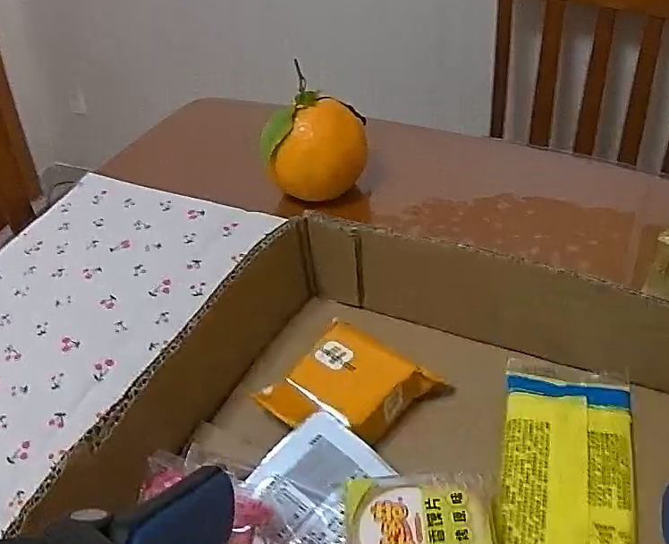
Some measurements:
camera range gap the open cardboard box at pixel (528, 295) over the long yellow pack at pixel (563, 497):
7.5 cm
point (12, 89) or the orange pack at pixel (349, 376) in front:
The orange pack at pixel (349, 376)
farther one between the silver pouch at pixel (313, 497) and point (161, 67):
Point (161, 67)
